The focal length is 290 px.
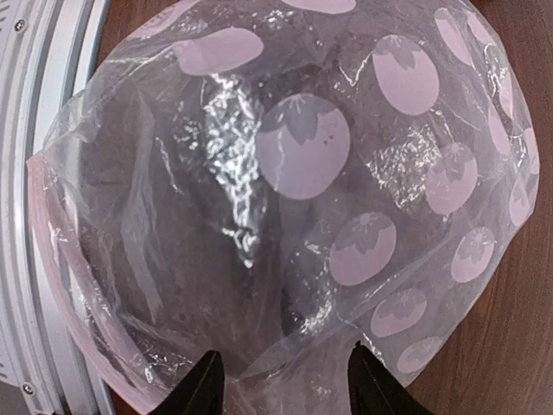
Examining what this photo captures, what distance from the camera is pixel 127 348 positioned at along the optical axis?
5.19 inches

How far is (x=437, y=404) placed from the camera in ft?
0.599

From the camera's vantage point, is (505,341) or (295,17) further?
(505,341)

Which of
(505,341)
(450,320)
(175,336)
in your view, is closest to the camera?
(450,320)

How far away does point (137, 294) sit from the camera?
0.444ft

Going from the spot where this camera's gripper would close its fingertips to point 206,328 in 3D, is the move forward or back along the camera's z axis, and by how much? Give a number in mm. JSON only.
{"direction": "forward", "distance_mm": 40}

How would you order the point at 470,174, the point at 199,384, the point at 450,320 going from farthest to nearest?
the point at 450,320 > the point at 470,174 > the point at 199,384

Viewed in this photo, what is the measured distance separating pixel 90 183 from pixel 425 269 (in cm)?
16.1

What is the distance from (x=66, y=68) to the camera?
140 millimetres

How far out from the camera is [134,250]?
0.132 metres

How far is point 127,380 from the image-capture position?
0.432ft

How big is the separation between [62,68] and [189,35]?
0.443ft

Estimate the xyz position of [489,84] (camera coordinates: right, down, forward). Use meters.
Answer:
(0.089, -0.052, 0.096)

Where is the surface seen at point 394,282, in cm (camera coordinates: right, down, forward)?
(4.0, 2.7, 9.6)

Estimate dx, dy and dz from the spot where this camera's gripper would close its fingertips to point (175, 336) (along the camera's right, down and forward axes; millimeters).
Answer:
(-56, 13, 43)

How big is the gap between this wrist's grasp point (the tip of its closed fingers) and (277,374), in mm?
42

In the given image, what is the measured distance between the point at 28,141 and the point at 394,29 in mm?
212

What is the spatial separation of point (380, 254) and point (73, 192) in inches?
6.00

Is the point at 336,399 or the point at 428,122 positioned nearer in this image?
the point at 428,122

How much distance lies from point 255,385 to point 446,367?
0.513ft

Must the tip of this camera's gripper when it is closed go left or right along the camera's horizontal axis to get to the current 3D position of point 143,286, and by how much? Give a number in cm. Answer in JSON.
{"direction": "left", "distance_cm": 7.1}

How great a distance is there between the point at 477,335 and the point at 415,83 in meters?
0.211

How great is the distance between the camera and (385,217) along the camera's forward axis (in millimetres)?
85

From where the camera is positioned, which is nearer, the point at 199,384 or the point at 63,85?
the point at 199,384

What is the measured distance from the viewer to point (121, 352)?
131mm

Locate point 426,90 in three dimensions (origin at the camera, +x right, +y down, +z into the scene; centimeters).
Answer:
(4.6, -3.7, 8.1)

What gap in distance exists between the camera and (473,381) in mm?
186
